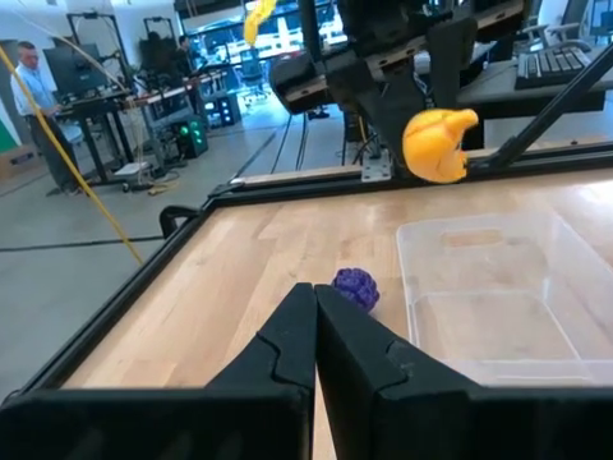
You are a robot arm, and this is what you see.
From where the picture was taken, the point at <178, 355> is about 39.8 cm away.
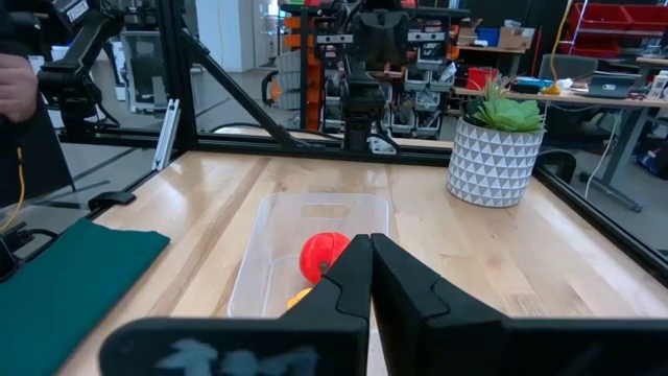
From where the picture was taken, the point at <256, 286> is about 35.1 cm away.
